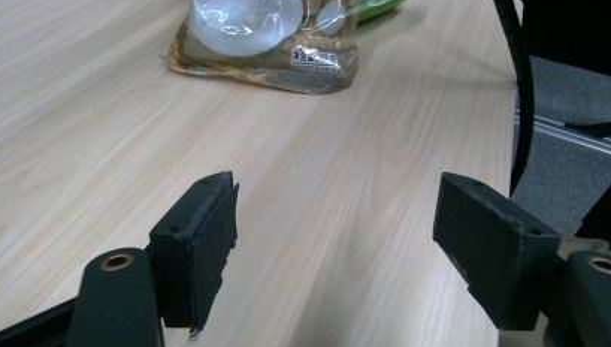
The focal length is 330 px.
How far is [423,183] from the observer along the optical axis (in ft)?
0.637

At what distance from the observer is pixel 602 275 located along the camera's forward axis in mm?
60

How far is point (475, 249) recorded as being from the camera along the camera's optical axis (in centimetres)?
8.3

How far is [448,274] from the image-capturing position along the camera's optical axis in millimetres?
160

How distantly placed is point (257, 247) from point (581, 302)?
13.1cm

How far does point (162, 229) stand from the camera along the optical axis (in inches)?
2.74

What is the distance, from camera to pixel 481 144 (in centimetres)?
21.7

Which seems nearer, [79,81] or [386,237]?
[386,237]

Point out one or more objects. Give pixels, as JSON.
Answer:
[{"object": "brown-and-clear packet", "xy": [268, 39]}]

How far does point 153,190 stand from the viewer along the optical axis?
0.182 m

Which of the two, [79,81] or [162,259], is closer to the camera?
[162,259]

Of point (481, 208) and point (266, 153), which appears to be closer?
point (481, 208)

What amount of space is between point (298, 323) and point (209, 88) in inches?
6.83

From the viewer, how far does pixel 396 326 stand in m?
0.144

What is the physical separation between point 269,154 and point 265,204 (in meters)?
0.036

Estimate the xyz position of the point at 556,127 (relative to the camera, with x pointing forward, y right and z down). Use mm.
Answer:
(1119, 879, -160)

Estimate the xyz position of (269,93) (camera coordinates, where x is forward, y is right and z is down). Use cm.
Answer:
(23.9, -2.6, -5.9)

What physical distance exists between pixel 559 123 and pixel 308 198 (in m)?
1.320
